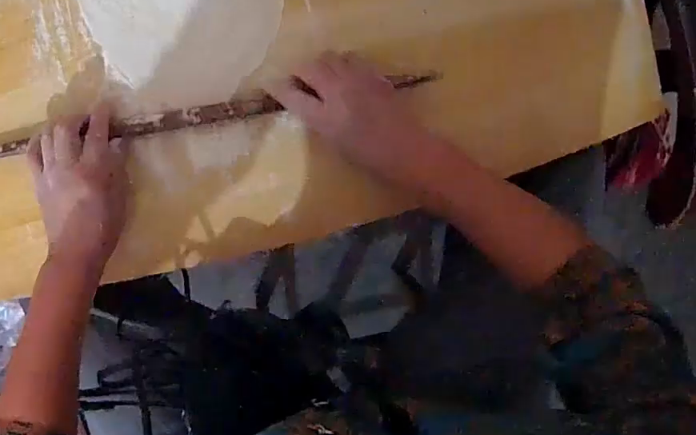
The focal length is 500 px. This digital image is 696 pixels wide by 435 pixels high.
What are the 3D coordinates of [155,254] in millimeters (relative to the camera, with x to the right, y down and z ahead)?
(-181, 39, 447)

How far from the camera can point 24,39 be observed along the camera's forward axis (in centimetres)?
36.4

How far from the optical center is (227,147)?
437 mm

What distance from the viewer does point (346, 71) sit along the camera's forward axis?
0.402 meters

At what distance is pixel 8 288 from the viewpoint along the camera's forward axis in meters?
0.420

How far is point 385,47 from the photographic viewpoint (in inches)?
17.69

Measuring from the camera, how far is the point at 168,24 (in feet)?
1.290

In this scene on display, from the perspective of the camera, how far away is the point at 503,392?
334 millimetres

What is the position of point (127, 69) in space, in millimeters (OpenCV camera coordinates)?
(-195, -132, 395)

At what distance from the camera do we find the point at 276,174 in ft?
1.478

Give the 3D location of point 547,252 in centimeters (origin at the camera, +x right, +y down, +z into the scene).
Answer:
(16.7, 3.4, 38.4)

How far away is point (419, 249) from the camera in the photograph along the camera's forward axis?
98.9 cm
